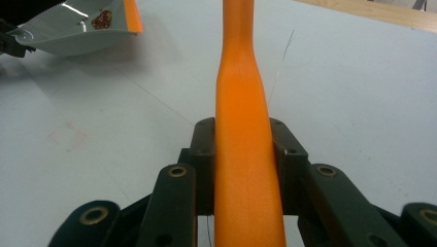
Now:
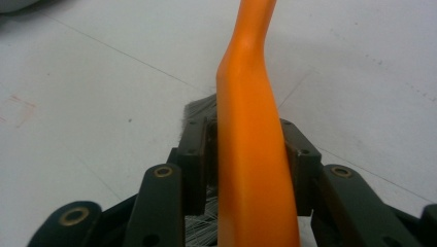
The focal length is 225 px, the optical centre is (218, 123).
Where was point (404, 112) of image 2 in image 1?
[385, 201]
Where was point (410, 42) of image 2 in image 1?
[392, 147]
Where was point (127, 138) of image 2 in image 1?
hidden
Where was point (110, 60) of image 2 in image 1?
[157, 111]
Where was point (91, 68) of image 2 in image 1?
[140, 114]
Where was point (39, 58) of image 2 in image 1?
[95, 95]
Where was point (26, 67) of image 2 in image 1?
[83, 101]
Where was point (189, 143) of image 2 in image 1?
on the gripper
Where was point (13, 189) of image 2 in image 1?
[58, 206]
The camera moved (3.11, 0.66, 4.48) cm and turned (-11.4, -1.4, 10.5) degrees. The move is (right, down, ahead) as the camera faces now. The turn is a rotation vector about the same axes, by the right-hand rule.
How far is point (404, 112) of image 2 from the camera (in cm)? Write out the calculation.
Match in image 1: (385, 201)
Lens distortion: small
Corrected for the turn = (385, 201) rotated by (11.4, 1.4, -10.5) degrees = (395, 124)
Disparity in y = 124 - 112 = 12 px
Pixels from centre = 124 - 123 = 1 px
Depth = (focal length · move down - pixels from centre · move ahead) / disparity = (225 · 0.66 - 1 · 4.48) / 12 = (148.5 - 4.48) / 12 = 144.02 / 12 = 12.0 cm
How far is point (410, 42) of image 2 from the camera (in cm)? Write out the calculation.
Match in image 1: (392, 147)
Lens distortion: small
Corrected for the turn = (392, 147) rotated by (11.4, 1.4, -10.5) degrees = (401, 69)
Disparity in y = 69 - 42 = 27 px
Pixels from centre = 69 - 123 = -54 px
Depth = (focal length · move down - pixels from centre · move ahead) / disparity = (225 · 0.66 - (-54) · 4.48) / 27 = (148.5 - (-241.92)) / 27 = 390.42 / 27 = 14.5 cm
